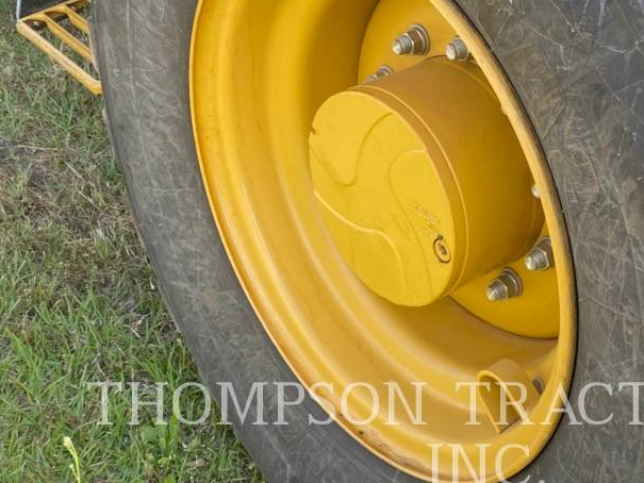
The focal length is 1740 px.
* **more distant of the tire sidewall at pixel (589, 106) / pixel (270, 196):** pixel (270, 196)
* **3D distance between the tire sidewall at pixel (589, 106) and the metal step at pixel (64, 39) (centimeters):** 155
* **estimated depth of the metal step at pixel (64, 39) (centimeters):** 303
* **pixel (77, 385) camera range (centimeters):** 261
